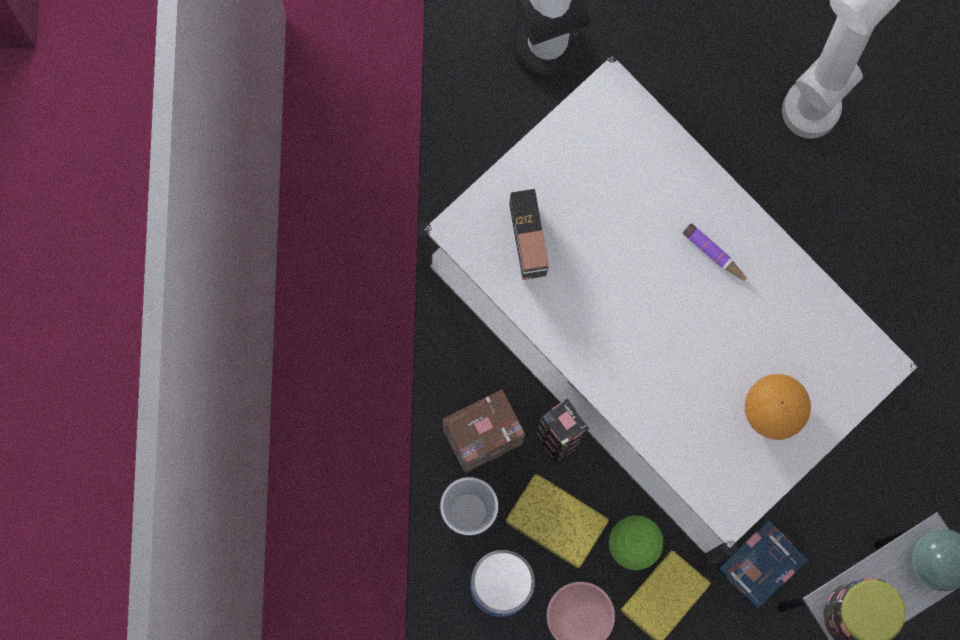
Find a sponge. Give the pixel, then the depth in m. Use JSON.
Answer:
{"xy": [665, 596], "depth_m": 2.856}

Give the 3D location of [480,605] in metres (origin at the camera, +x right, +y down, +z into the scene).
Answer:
(0.001, 0.336, 2.809)

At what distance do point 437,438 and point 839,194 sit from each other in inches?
23.07

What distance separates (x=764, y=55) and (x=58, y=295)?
1.389m

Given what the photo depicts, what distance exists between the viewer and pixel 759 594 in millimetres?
2868

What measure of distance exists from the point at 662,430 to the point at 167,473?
580 millimetres

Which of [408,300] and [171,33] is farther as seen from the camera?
[408,300]

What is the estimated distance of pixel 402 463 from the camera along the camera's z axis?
383.5cm

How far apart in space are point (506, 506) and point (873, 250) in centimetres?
55.6

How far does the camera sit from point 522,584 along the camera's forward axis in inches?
109.51

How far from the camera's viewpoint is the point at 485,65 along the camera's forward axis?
2.993 meters

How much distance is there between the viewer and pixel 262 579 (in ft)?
12.384

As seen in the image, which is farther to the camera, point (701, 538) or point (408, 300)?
point (408, 300)

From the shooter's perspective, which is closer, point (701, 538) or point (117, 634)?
point (701, 538)

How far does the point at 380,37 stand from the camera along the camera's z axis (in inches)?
155.39

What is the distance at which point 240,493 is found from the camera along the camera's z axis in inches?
131.59

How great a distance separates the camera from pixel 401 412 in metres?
3.848

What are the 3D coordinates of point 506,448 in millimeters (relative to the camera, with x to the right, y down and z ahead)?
(32, 154, 2864)
